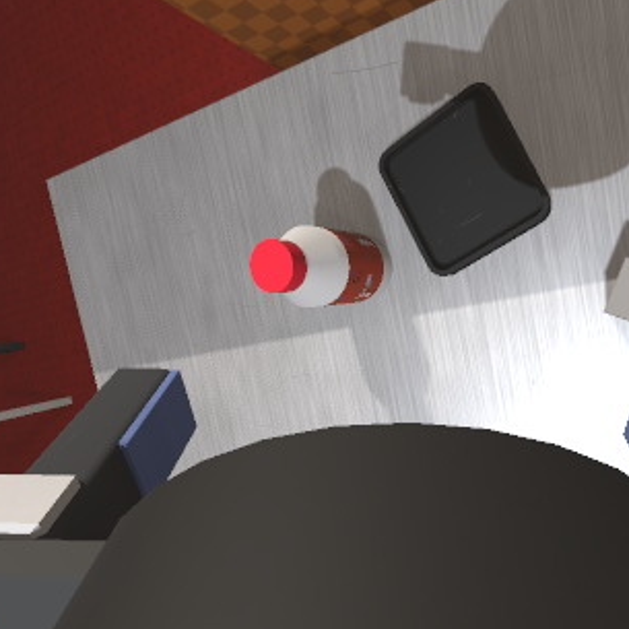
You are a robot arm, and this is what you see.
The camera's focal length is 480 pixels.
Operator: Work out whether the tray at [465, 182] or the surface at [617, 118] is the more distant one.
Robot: the tray at [465, 182]
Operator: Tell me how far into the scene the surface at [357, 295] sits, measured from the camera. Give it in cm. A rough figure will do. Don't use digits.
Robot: thirty-three centimetres
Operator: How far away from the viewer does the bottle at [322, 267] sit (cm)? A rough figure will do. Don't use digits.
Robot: twenty-nine centimetres
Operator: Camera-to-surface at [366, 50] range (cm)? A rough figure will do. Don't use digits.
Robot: thirty-six centimetres
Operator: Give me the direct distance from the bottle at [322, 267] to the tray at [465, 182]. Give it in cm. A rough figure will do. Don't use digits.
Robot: twelve centimetres
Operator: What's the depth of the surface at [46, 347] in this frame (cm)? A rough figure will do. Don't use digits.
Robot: two hundred thirty-five centimetres
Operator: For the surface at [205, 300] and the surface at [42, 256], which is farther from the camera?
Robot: the surface at [42, 256]
